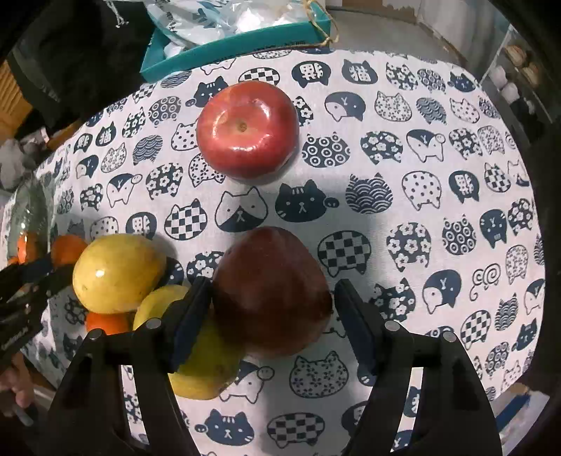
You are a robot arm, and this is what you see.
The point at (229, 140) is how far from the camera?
About 12.7 cm.
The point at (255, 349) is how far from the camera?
About 9.7 cm.
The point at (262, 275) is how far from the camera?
About 9.5 cm.
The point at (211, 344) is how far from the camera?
About 10.1 cm.
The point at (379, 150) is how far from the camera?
About 16.5 cm.
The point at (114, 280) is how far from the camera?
About 11.1 cm.
